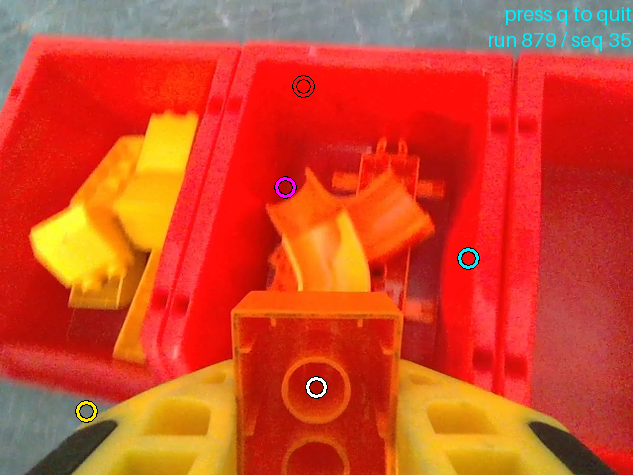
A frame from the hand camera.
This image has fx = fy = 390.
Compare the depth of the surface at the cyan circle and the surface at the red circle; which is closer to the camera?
surface at the cyan circle
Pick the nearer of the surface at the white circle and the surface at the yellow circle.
surface at the white circle
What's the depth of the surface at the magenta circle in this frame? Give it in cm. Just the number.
23.2
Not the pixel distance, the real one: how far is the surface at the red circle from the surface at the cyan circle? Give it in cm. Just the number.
10.9
